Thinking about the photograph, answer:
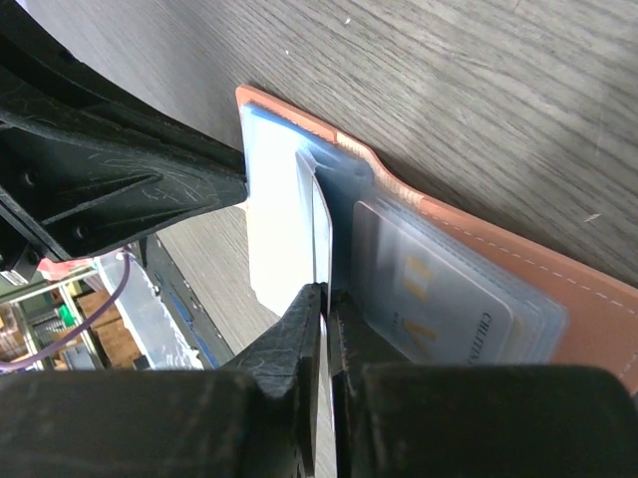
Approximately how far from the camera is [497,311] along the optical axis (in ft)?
0.341

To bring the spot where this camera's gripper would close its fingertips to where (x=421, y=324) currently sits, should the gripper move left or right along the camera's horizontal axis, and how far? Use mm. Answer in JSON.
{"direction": "right", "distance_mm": 28}

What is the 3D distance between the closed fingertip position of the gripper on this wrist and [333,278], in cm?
0.7

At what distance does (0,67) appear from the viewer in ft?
0.475

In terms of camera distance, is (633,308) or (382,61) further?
(382,61)

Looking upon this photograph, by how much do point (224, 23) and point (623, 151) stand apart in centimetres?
15.0

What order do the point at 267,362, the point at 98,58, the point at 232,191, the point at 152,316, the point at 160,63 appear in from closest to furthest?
the point at 267,362, the point at 232,191, the point at 160,63, the point at 98,58, the point at 152,316

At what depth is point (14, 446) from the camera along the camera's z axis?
31 millimetres

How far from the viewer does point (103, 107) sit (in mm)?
172

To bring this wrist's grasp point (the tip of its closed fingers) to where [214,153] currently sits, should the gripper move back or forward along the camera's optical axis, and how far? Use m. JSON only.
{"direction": "forward", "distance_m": 0.039}

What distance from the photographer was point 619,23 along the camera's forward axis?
2.72 inches

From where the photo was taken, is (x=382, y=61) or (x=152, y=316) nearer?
(x=382, y=61)

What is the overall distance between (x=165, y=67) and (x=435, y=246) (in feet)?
0.633

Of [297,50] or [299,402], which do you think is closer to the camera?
[299,402]

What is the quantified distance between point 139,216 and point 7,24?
0.081 meters

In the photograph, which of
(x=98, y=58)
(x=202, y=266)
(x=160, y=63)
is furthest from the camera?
(x=98, y=58)

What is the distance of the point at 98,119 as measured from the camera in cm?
16.1

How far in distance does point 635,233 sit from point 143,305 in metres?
0.626

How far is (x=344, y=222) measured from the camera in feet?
0.472

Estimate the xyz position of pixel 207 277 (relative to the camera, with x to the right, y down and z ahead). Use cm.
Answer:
(-8.1, 2.8, 31.9)

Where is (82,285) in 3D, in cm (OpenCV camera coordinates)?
(-222.2, 43.7, 410.4)

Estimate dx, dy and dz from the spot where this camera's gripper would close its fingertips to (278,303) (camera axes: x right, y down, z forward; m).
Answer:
(-0.021, 0.010, 0.055)

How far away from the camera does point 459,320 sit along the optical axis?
0.376 ft

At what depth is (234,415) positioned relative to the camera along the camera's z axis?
0.116 ft

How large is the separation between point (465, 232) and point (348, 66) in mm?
58

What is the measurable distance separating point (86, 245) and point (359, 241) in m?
0.121

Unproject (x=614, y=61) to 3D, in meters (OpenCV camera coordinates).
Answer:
(0.050, -0.030, 0.071)
